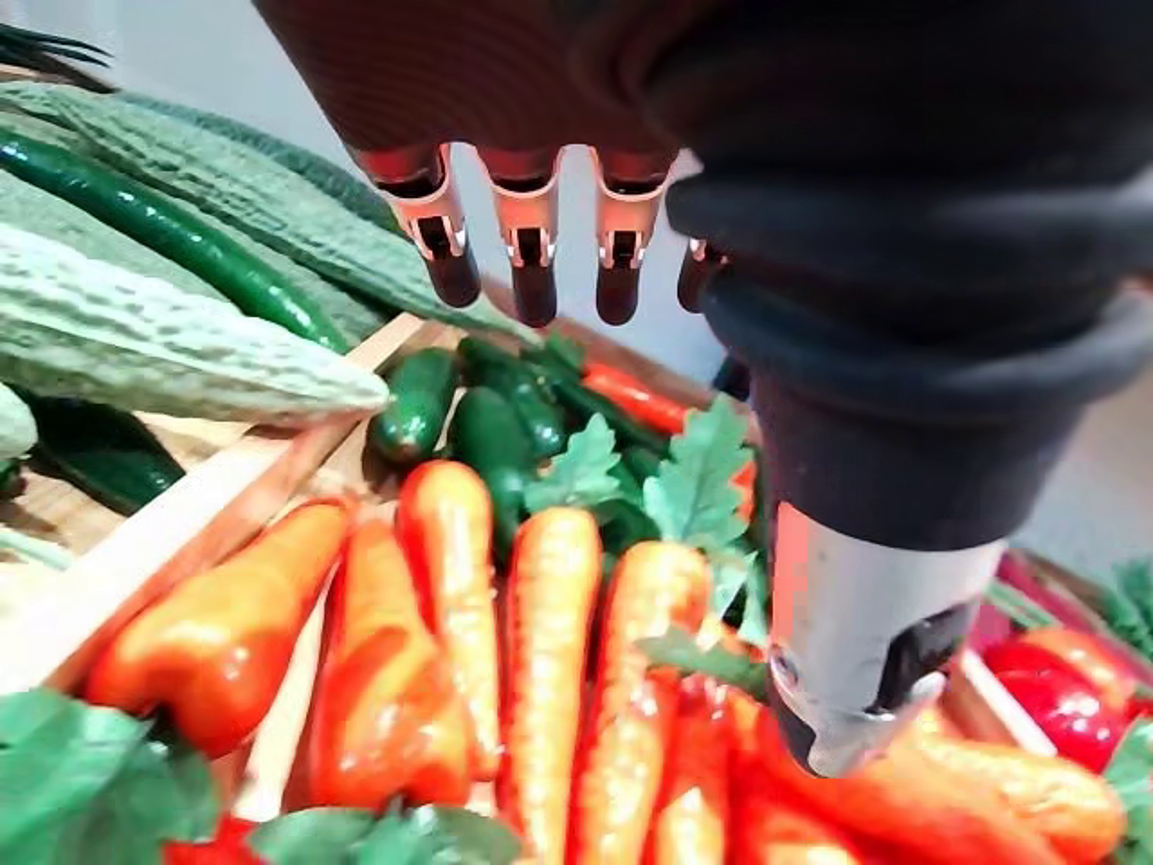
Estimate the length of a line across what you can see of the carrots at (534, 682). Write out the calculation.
True size ≈ 3.1 cm
Edges: (505, 679), (582, 689)
Apparent size = sqrt((582 - 505)^2 + (689 - 679)^2) = 78 px
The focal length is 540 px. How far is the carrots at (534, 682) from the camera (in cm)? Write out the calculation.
Depth = focal length * true size / apparent size = 540 * 3.1 / 78 = 21.5 cm
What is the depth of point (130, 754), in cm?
11.2
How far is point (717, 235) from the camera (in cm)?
6.2
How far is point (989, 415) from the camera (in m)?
0.056
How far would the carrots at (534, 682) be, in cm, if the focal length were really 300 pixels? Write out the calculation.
Depth = focal length * true size / apparent size = 300 * 3.1 / 78 = 11.9 cm
